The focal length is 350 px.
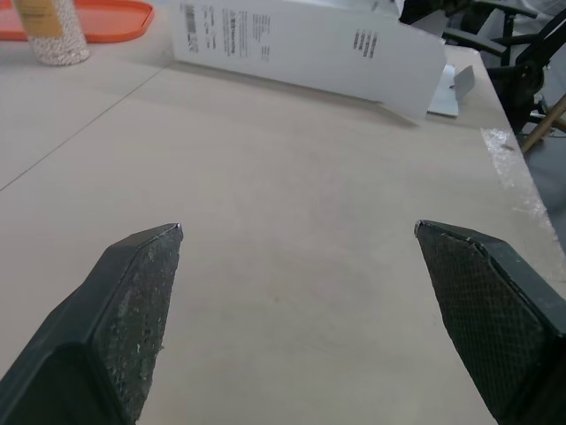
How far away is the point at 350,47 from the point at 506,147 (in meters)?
0.180

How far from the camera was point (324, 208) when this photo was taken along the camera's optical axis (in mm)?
245

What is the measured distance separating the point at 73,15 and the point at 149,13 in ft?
0.542

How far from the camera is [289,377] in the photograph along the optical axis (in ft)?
0.510

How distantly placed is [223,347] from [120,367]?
0.352 ft

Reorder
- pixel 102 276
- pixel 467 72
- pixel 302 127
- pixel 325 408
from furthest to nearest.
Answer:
1. pixel 467 72
2. pixel 302 127
3. pixel 325 408
4. pixel 102 276

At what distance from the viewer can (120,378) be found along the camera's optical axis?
6.1 cm

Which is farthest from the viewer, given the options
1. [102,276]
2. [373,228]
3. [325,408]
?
[373,228]

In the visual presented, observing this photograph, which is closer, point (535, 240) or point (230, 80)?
point (535, 240)

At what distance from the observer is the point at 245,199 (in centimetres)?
24.4

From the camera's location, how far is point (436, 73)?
1.046ft

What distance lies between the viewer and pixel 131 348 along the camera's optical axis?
0.065m

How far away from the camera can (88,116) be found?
30.8cm

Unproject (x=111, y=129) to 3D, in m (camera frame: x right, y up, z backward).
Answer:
(-0.148, 0.070, -0.295)

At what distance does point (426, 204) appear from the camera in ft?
0.845

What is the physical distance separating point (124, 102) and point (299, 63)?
0.179m

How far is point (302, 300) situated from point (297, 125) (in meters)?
0.188

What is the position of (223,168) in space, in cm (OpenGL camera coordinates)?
(-4.7, 3.3, -26.8)

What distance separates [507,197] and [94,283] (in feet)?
0.985

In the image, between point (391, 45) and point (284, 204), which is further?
point (391, 45)

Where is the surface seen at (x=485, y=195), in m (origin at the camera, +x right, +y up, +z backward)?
(0.159, 0.013, -0.273)

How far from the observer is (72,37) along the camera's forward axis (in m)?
0.367

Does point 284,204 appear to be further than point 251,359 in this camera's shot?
Yes
